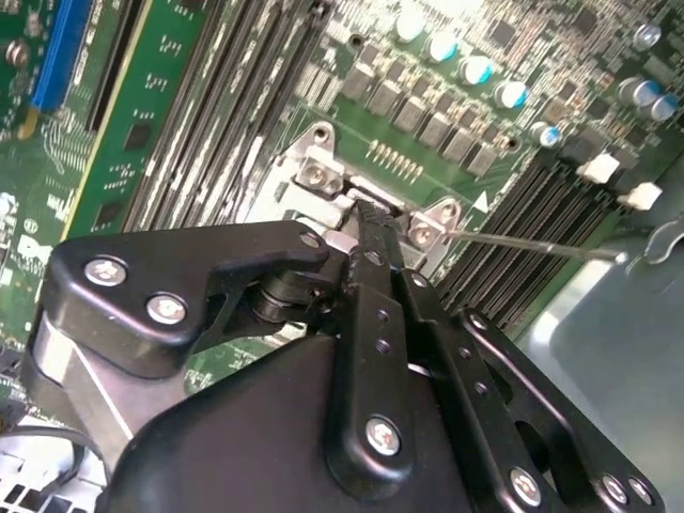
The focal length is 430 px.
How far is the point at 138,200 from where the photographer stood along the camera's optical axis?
156 millimetres

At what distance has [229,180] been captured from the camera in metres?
0.156

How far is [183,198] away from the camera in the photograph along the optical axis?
15.8 centimetres

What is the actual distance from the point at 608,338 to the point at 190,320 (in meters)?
0.150

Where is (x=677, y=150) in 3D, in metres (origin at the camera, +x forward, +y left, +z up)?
(0.155, -0.124, 0.039)

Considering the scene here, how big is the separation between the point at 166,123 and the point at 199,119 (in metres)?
0.011

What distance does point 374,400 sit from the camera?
0.068 m

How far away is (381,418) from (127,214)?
13.3cm

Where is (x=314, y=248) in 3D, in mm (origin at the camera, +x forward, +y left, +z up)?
(111, 7, 2)

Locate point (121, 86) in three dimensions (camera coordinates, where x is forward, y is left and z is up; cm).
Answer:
(11.3, 5.9, 4.6)

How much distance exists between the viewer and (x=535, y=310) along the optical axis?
182 millimetres

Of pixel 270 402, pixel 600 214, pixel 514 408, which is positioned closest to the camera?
pixel 270 402

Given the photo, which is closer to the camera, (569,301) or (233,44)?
(233,44)

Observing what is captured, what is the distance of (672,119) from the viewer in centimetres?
15.0

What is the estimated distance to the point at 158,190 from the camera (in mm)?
156

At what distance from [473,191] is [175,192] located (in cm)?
11.2

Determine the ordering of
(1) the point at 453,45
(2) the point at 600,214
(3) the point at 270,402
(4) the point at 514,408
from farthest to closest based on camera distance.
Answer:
(2) the point at 600,214 → (1) the point at 453,45 → (4) the point at 514,408 → (3) the point at 270,402

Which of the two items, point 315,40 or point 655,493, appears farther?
point 315,40

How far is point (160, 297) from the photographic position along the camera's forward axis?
0.228ft

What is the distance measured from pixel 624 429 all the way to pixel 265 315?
119 mm

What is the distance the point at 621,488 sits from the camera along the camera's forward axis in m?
0.081

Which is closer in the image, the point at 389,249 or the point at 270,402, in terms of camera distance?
the point at 270,402

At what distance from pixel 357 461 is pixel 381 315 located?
1.56 inches
